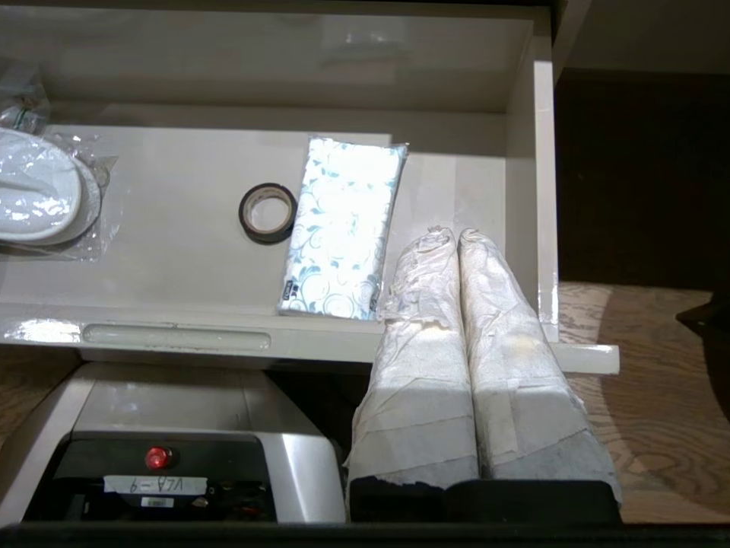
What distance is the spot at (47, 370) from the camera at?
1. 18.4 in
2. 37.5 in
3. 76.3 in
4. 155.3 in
2
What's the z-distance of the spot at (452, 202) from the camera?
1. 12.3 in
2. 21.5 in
2
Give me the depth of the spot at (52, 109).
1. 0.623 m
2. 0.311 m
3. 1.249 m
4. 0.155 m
1
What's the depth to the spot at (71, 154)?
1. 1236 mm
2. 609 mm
2
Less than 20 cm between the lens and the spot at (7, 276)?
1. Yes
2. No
2
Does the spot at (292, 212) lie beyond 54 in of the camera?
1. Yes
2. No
2
